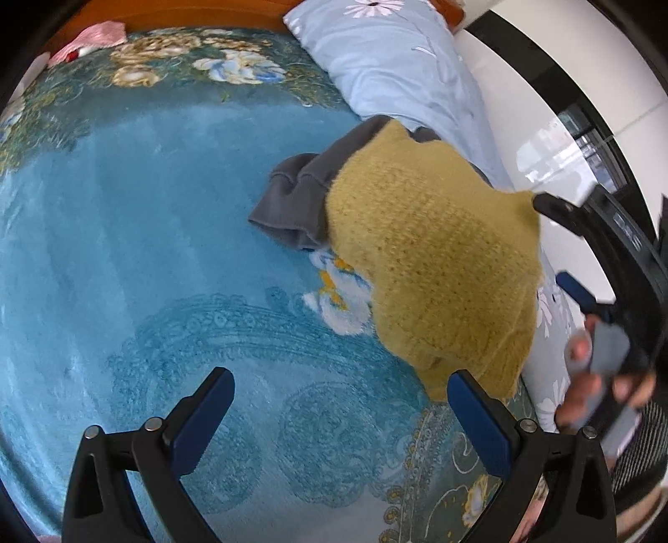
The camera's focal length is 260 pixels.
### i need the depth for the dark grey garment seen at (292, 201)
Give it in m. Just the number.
0.235

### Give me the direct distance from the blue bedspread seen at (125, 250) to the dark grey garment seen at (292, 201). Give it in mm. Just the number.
164

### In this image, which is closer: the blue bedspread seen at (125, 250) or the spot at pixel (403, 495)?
blue bedspread seen at (125, 250)

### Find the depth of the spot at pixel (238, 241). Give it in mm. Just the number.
226

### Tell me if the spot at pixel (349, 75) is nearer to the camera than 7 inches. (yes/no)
No

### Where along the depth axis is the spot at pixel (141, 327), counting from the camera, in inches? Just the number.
6.0

